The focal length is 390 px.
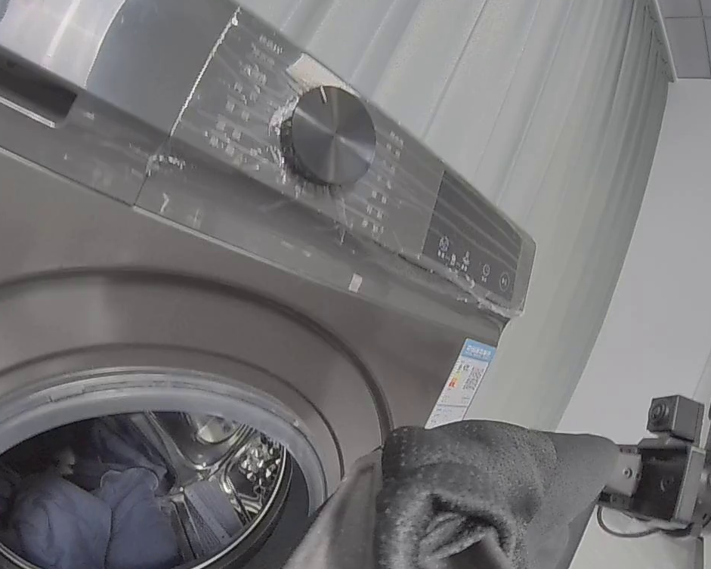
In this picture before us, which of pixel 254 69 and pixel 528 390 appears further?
pixel 528 390

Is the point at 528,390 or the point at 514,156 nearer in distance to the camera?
the point at 514,156

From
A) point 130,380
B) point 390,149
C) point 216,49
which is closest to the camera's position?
point 216,49

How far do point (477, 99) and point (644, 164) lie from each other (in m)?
1.869

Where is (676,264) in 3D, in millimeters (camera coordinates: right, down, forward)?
(1966, -84, 1949)

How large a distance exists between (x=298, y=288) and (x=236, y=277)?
0.042 metres

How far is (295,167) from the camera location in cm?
21.4

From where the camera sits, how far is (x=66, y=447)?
20.18 inches

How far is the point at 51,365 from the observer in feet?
0.620

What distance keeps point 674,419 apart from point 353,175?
0.930ft

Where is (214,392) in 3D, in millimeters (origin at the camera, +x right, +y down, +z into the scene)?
(-91, 70, 245)

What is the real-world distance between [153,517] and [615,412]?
2.420 m

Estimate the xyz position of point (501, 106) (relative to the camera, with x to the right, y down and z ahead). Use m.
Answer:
(0.436, -0.534, 1.056)

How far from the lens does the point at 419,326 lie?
325mm

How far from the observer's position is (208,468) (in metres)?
0.615

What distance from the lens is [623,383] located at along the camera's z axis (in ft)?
6.623

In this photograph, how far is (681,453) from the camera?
21.5 centimetres

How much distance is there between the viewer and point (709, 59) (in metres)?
1.779

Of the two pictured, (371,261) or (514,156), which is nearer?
(371,261)

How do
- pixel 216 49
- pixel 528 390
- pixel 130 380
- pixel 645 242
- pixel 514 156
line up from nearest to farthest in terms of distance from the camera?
pixel 216 49 < pixel 130 380 < pixel 514 156 < pixel 528 390 < pixel 645 242

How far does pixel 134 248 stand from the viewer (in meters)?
0.188

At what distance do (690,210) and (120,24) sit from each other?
2.886 m

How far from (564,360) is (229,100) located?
2151 mm
